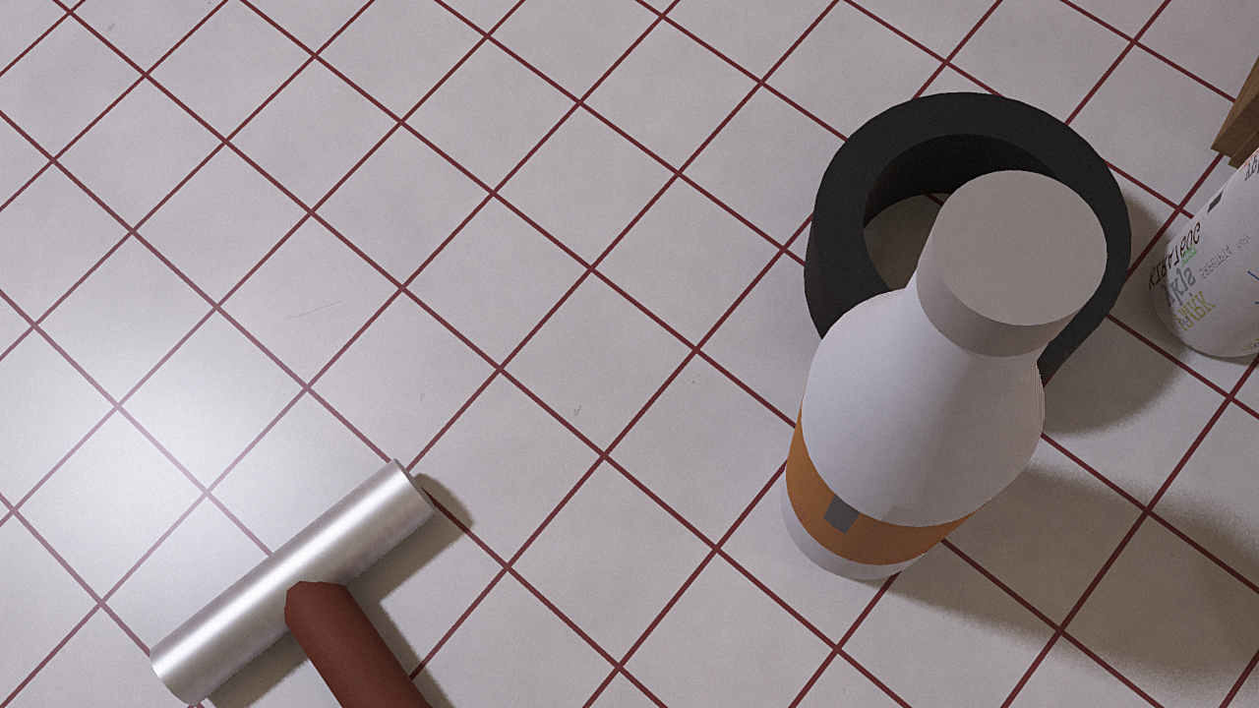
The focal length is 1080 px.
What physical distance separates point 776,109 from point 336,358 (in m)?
0.214

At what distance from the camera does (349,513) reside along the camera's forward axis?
1.297 ft

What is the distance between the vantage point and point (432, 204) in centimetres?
46.4

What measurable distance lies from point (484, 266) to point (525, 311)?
0.090 feet

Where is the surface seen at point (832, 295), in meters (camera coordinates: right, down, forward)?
(0.073, -0.021, 0.386)

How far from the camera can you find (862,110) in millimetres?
462

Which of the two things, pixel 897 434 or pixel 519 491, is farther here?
pixel 519 491

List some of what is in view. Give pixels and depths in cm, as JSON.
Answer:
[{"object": "bottle", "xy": [938, 378], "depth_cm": 22.1}]

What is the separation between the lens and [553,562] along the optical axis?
1.345 ft

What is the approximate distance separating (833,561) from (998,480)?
0.404ft

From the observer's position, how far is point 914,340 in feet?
0.719

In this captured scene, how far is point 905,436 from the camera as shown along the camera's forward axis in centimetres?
24.8

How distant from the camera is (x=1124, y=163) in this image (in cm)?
44.4

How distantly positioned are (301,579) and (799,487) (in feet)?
0.604

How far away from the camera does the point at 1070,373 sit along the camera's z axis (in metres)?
0.418

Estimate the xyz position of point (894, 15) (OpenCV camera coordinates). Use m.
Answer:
(0.117, -0.150, 0.476)

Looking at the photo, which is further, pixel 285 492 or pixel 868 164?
pixel 285 492

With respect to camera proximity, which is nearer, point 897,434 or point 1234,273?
point 897,434
